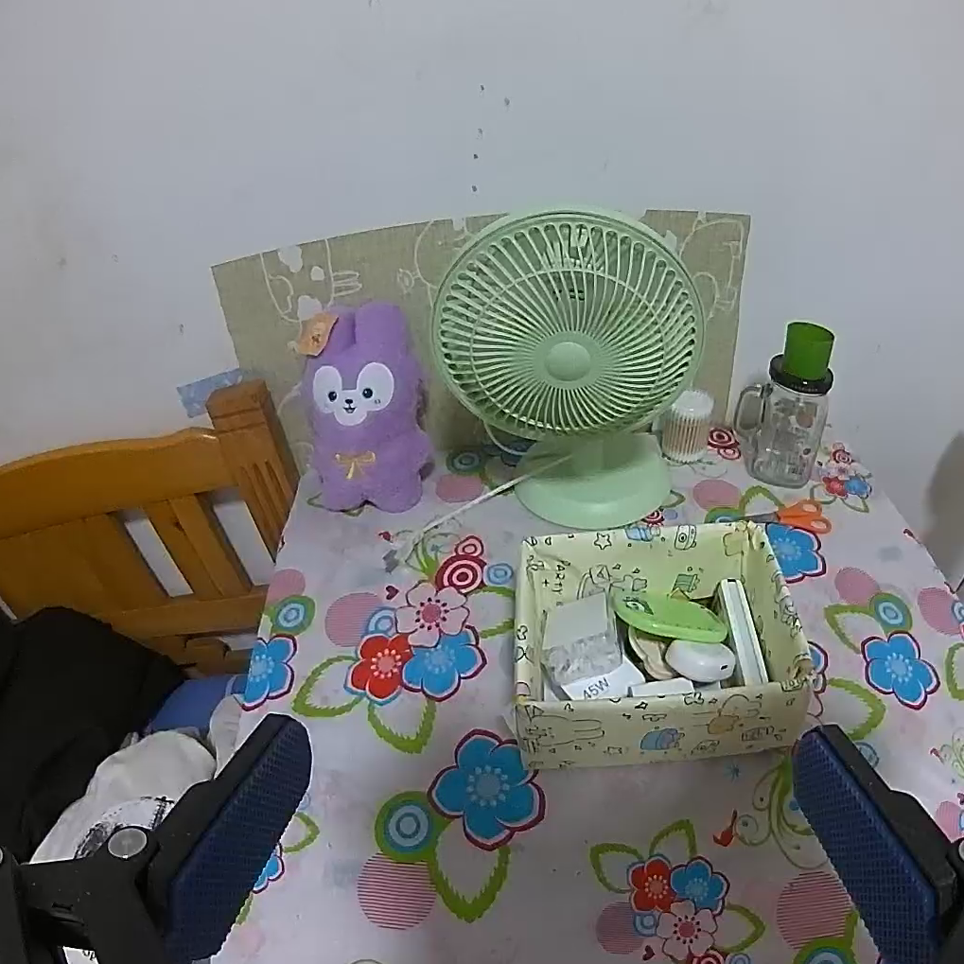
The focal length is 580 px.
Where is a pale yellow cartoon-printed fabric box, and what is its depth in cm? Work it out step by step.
Pixel: (692, 561)
Edge pixels: (652, 526), (667, 760)
Apparent size = √((667 − 652)² + (760 − 526)²) = 234 px
Physical size ≈ 18.0 cm
Depth = focal length × physical size / apparent size = 580 × 18.0 / 234 = 44.6 cm
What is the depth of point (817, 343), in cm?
52.1
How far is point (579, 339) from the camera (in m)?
0.411
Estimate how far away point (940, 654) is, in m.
0.461
